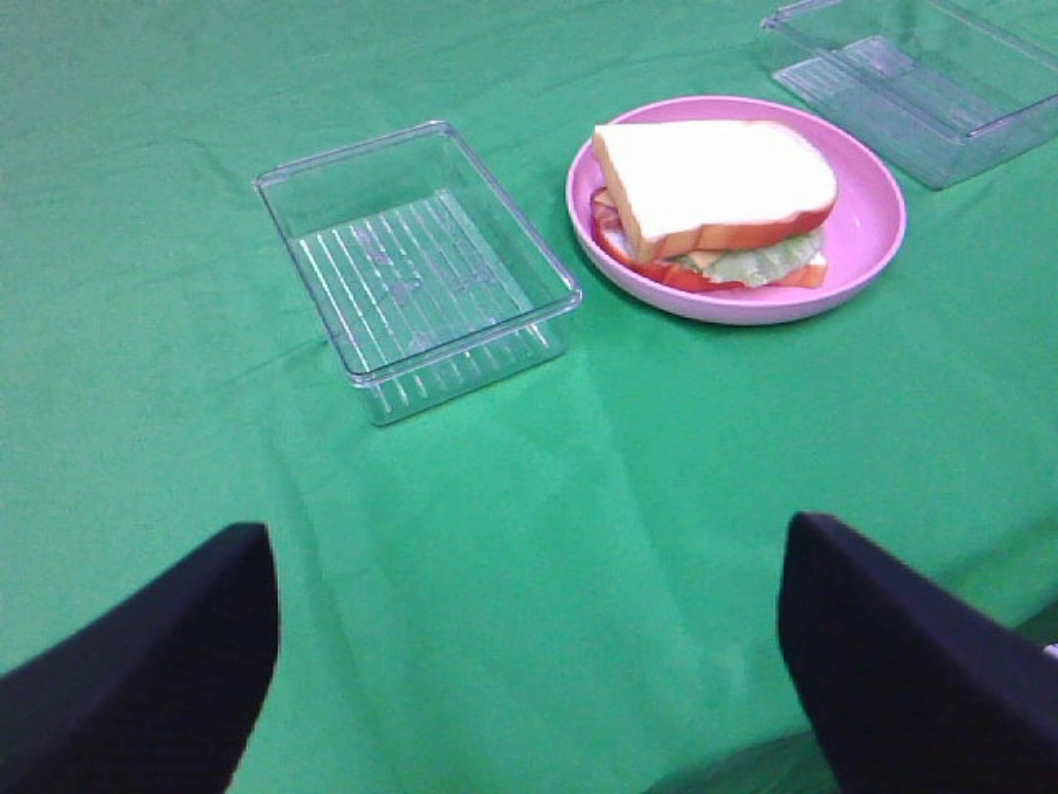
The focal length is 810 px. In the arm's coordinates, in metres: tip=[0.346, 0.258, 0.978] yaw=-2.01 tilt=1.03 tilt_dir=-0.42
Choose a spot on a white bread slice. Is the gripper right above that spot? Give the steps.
White bread slice: at (718, 182)
Spot straight below the gripper: below the picture
Error right in the picture ≈ 0.114 m
Error up in the picture ≈ 0.333 m
Picture right, in the arm's axes = (cos(yaw), sin(yaw)) = (cos(-2.01), sin(-2.01)) = (-0.425, -0.905)
Picture up, in the arm's axes = (-sin(yaw), cos(yaw)) = (0.905, -0.425)
Move = error right × picture right + error up × picture up = 0.114 × (-0.425, -0.905) + 0.333 × (0.905, -0.425) = (0.253, -0.245) m
Goal = tip + move = (0.346, 0.258) + (0.253, -0.245) = (0.599, 0.013) m
Distance to move = √(0.253² + (-0.245)²) = 0.352 m
Lined up (within 0.02 m)? 0.352 ≥ 0.02, so no
